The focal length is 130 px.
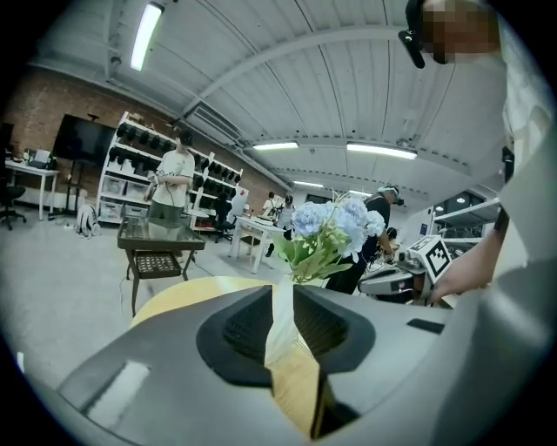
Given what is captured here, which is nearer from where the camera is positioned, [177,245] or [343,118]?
[177,245]

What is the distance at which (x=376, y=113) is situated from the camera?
137.9 cm

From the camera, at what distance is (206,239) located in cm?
287.0

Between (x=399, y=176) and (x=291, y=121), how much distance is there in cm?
301.8

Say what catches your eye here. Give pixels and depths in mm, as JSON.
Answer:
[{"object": "vase", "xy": [283, 304], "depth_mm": 196}]

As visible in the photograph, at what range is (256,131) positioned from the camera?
291.3 centimetres

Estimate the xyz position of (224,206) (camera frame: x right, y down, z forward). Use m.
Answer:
(-1.293, -0.331, 2.881)

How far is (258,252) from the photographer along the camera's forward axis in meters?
2.025

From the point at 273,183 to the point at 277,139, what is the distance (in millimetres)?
2657

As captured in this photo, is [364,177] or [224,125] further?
[364,177]

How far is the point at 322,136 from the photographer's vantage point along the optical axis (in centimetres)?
246.5

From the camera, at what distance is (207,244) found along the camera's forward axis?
2597 millimetres

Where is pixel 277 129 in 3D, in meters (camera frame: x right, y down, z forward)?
(-0.076, -2.119, 2.680)

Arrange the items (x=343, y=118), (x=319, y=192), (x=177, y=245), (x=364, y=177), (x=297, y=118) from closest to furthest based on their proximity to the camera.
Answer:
(x=177, y=245) < (x=343, y=118) < (x=297, y=118) < (x=364, y=177) < (x=319, y=192)

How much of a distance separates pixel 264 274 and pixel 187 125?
3.790 m

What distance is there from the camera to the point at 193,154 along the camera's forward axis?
2.355 m

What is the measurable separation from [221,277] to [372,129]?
9.399 ft

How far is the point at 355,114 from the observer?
5.209 ft
